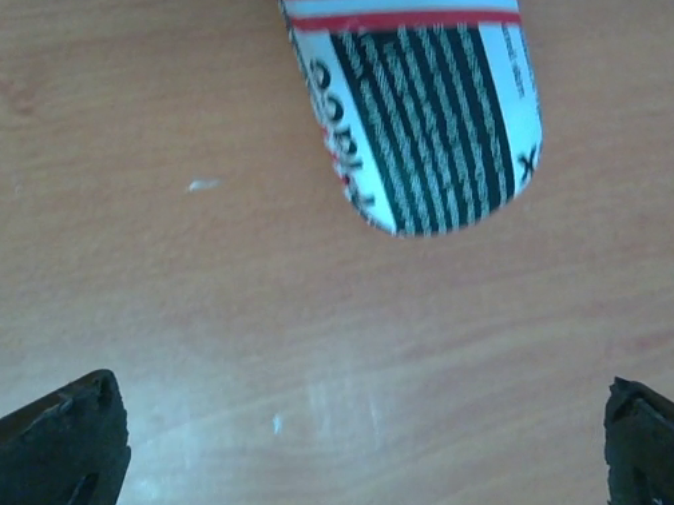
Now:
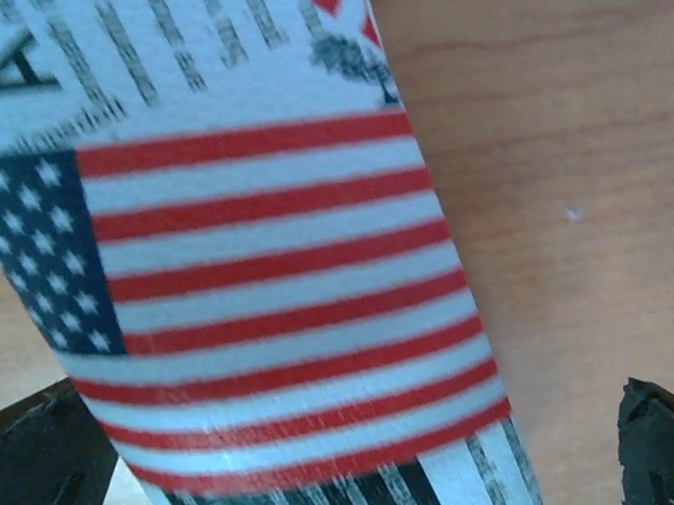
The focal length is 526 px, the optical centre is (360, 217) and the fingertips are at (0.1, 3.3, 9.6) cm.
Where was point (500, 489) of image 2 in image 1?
[519, 72]
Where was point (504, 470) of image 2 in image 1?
[521, 61]
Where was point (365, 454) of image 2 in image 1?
[452, 13]
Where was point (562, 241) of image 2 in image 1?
out of view
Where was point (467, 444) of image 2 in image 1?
[502, 29]
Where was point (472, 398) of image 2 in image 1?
[506, 0]
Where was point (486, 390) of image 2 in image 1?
[512, 0]
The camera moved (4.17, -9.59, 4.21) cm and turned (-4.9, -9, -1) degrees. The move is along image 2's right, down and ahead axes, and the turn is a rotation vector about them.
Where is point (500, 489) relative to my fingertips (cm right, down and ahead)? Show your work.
In image 1: (519, 72)
Lens distortion: small
Corrected for the turn = (519, 72) rotated by (4.9, 9, 1) degrees = (624, 15)
Parallax in y = 15 - 489 = -474 px
Pixels from centre = 15 - 217 = -202 px
Depth = (focal length * move down - pixels from centre * move ahead) / parallax = (526 * (-9.59) - (-202) * 4.21) / (-474) = (-5044.34 - (-850.42)) / (-474) = -4193.92 / (-474) = 8.8 cm
Right of the camera = (x - centre x) * depth / focal length = (500 - 360) * 8.8 / 526 = 2.3 cm
Down from the camera = (y - centre y) * depth / focal length = (489 - 217) * 8.8 / 526 = 4.6 cm
From the fingertips = (right, down, depth) - fingertips = (2.3, 4.6, 8.8) - (0.1, 3.3, 9.6) = (2.2, 1.3, -0.8) cm
Between the fingers? maybe
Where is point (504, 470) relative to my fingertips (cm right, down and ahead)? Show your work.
In image 1: (521, 61)
Lens distortion: small
Corrected for the turn = (521, 61) rotated by (4.9, 9, 1) degrees = (627, 2)
Parallax in y = 2 - 470 = -468 px
Pixels from centre = 2 - 217 = -215 px
Depth = (focal length * move down - pixels from centre * move ahead) / parallax = (526 * (-9.59) - (-215) * 4.21) / (-468) = (-5044.34 - (-905.15)) / (-468) = -4139.19 / (-468) = 8.8 cm
Right of the camera = (x - centre x) * depth / focal length = (504 - 360) * 8.8 / 526 = 2.4 cm
Down from the camera = (y - centre y) * depth / focal length = (470 - 217) * 8.8 / 526 = 4.2 cm
From the fingertips = (right, down, depth) - fingertips = (2.4, 4.2, 8.8) - (0.1, 3.3, 9.6) = (2.3, 0.9, -0.8) cm
Between the fingers? maybe
